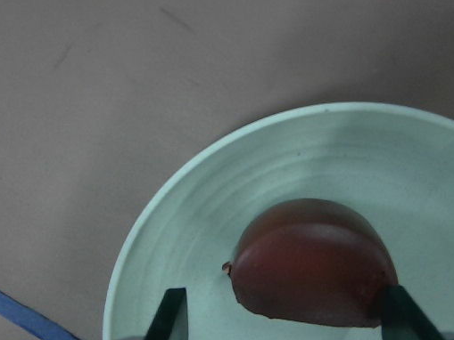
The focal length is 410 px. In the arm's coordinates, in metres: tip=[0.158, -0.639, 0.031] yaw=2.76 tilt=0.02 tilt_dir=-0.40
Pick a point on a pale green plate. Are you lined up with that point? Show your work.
Pale green plate: at (446, 196)
Where the gripper would land: (283, 304)
Offset right in the image ≈ 0.072 m
Offset up in the image ≈ 0.039 m
Image right, in the arm's axes = (cos(yaw), sin(yaw)) = (cos(2.76), sin(2.76)) = (-0.928, 0.372)
Image up, in the arm's axes = (-sin(yaw), cos(yaw)) = (-0.372, -0.928)
Move = offset right × image right + offset up × image up = 0.072 × (-0.928, 0.372) + 0.039 × (-0.372, -0.928) = (-0.081, -0.009) m
Target = tip + move = (0.158, -0.639) + (-0.081, -0.009) = (0.077, -0.648) m
Distance to move = √((-0.081)² + (-0.009)²) = 0.081 m
Lined up (within 0.02 m)? 0.081 ≥ 0.02, so no
